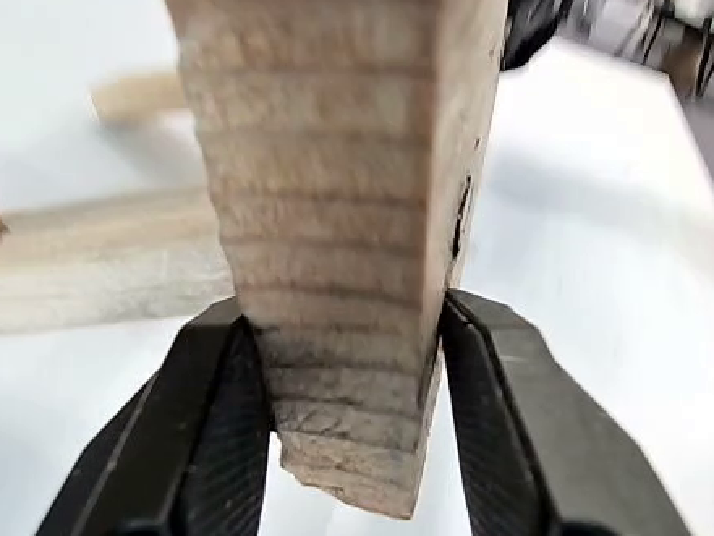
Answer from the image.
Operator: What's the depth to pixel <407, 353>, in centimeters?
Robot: 8 cm
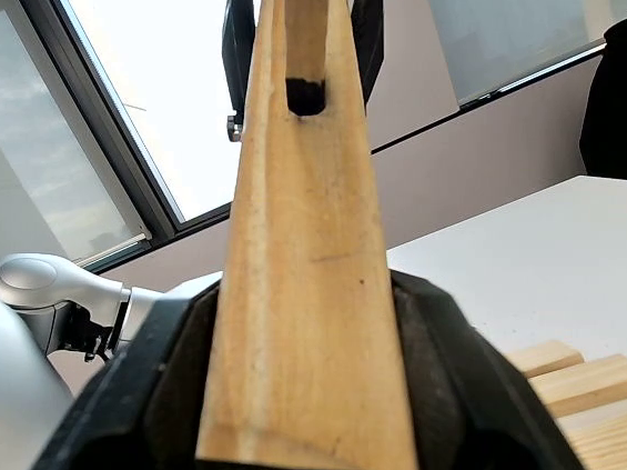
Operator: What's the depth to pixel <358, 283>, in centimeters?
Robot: 8 cm
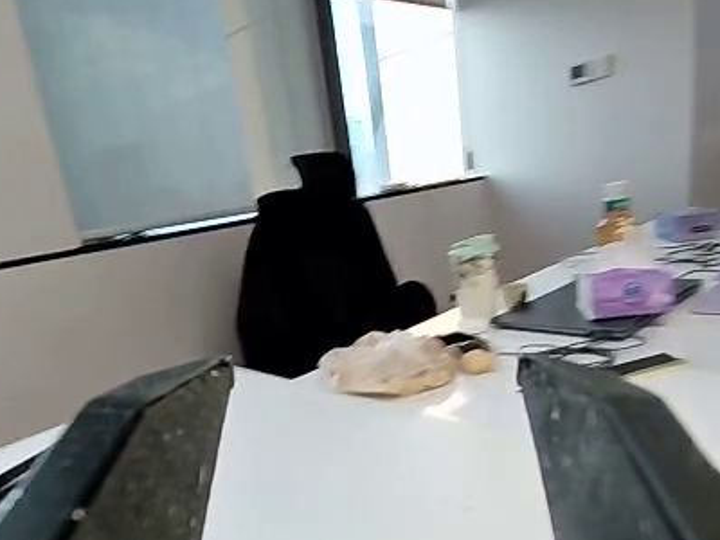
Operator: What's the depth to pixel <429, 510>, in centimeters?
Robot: 45 cm
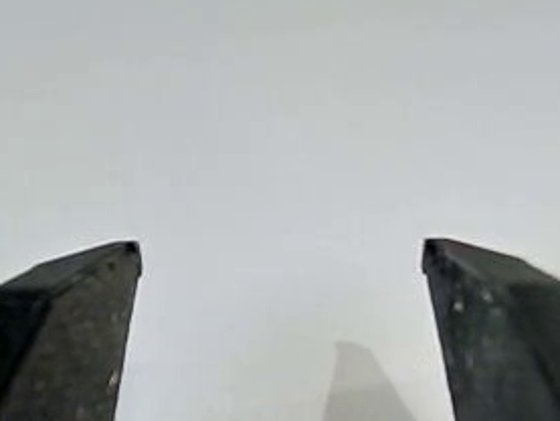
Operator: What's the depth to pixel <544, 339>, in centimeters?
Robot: 7 cm
